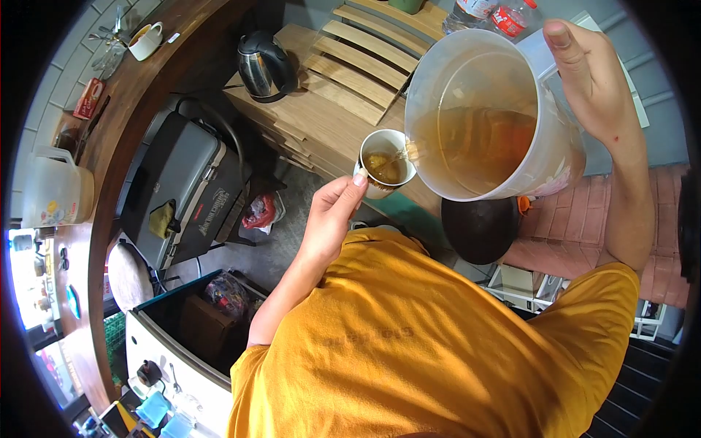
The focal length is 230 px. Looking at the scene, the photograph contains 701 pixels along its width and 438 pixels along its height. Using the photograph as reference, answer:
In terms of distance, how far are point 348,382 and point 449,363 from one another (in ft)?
0.28

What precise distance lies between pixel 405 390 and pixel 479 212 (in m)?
0.68

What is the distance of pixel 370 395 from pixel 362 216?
134.8cm

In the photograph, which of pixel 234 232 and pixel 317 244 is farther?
pixel 234 232

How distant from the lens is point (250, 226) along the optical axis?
44.68 inches

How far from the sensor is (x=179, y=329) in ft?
2.54

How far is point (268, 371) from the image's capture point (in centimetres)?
18.4

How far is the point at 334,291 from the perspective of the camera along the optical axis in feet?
0.91

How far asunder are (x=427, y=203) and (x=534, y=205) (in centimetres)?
46.1

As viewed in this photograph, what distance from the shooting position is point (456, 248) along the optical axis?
0.65 meters

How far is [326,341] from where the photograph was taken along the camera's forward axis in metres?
0.20

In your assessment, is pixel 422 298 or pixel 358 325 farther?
pixel 422 298

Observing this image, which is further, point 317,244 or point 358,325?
point 317,244

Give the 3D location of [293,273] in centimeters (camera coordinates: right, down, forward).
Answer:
(-7.9, 6.2, 28.3)

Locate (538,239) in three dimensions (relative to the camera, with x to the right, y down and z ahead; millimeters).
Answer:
(632, 48, 573)

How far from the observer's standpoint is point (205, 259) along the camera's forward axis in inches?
55.11

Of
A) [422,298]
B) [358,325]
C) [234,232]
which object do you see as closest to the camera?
[358,325]

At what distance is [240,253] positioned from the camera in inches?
52.57

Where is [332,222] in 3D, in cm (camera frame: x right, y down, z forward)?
(-2.3, -0.3, 24.6)

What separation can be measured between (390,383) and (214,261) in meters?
1.61

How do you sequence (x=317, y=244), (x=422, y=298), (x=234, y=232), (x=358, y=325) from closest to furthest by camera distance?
1. (x=358, y=325)
2. (x=422, y=298)
3. (x=317, y=244)
4. (x=234, y=232)

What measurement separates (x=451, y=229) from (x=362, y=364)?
1.893ft

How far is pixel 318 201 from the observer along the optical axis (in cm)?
27.1
